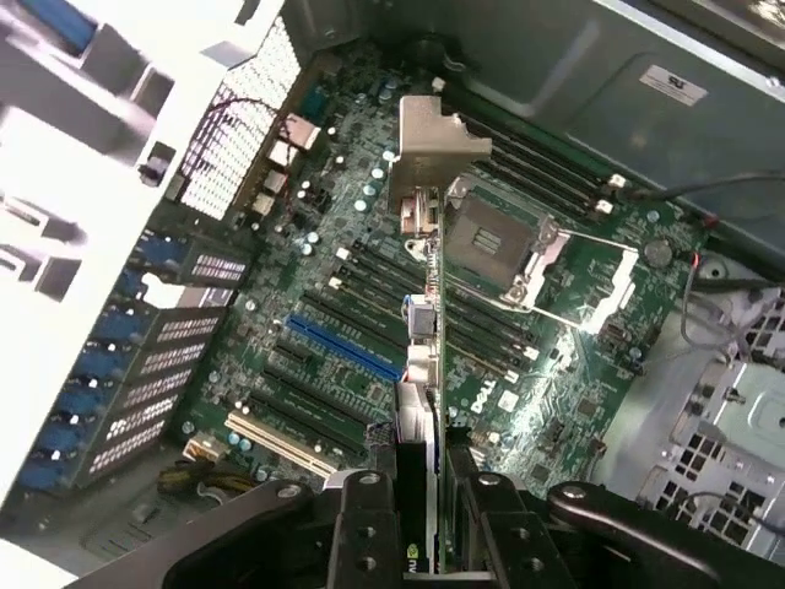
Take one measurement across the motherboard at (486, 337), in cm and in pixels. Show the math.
True span ~ 29.0 cm
Endpoints: (258, 239), (623, 396)
Span in pixels = sqrt((623 - 258)**2 + (396 - 239)**2) = 397 px
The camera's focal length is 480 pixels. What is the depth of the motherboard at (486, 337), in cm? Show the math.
Distance = focal length * true span / span in pixels = 480 * 29.0 / 397 = 35.1 cm
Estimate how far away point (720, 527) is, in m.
0.301
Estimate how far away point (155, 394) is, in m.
0.295
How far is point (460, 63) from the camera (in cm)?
33.1
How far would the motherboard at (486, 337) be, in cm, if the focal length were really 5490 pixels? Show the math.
Distance = focal length * true span / span in pixels = 5490 * 29.0 / 397 = 401.0 cm
